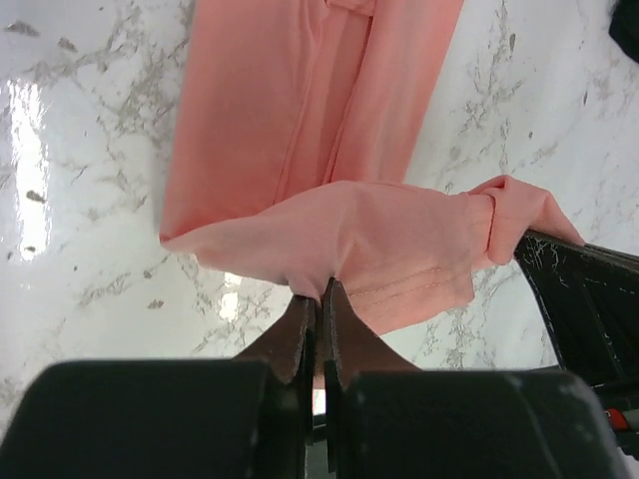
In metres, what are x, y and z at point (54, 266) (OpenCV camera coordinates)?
(-0.176, 0.017, 0.251)

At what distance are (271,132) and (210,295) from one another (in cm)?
13.3

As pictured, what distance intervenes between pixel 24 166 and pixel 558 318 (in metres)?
0.302

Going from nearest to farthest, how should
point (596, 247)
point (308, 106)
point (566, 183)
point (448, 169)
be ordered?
point (596, 247), point (308, 106), point (448, 169), point (566, 183)

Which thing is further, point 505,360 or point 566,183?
point 505,360

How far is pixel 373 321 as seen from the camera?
16.4cm

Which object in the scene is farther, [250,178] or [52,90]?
[250,178]

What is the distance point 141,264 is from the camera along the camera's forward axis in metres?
0.274

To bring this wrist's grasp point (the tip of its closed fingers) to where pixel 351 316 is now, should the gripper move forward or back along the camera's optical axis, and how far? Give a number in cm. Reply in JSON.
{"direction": "back", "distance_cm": 4.5}

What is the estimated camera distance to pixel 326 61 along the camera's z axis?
0.912 ft

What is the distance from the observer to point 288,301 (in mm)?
338

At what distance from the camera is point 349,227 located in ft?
0.501

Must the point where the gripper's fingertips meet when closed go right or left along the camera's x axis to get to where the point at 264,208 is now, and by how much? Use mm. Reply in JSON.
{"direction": "left", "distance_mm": 43}

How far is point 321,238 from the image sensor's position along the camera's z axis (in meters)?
0.145

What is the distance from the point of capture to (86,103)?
0.227 metres

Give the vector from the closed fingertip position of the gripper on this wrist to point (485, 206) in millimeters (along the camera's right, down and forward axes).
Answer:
(78, -35, 37)

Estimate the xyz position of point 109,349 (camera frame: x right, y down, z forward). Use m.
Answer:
(-0.159, 0.080, 0.286)

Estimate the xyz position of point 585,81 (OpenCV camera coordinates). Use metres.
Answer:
(0.266, -0.163, 0.395)

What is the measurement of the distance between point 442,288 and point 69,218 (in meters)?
0.228

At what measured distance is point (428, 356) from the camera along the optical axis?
447mm

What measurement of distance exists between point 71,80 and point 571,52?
0.422 m

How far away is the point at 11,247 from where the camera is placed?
0.779 feet

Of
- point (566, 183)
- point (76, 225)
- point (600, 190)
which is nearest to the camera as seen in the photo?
point (76, 225)

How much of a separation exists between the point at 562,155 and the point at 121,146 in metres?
0.426

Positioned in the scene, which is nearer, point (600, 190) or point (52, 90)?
point (52, 90)

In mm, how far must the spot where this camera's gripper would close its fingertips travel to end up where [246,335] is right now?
204

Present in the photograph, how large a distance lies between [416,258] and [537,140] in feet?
1.027
